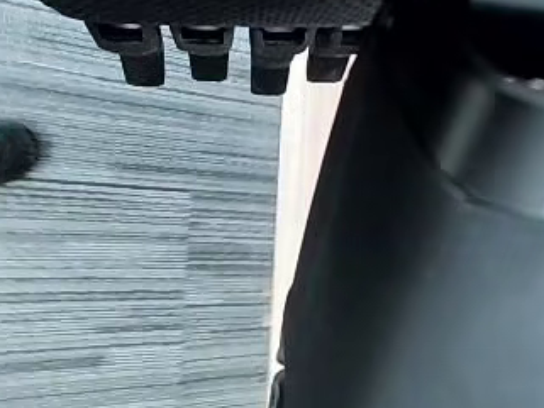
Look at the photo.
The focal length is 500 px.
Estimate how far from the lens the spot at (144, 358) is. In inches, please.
23.6 inches

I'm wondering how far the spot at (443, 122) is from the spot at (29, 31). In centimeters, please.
58.8 centimeters

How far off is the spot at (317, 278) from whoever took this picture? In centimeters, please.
6.1 centimeters

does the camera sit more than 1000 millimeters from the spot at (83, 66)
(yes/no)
no

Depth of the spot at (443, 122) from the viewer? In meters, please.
0.045 meters

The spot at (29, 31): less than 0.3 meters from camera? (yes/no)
no

